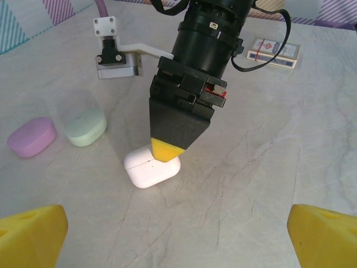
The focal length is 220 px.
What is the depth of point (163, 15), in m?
0.591
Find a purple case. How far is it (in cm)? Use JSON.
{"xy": [32, 136], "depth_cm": 28.2}
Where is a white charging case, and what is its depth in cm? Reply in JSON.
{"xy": [152, 168], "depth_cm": 23.8}
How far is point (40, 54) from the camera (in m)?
0.475
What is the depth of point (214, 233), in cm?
21.9
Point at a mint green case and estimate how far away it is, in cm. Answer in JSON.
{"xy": [85, 126], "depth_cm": 28.8}
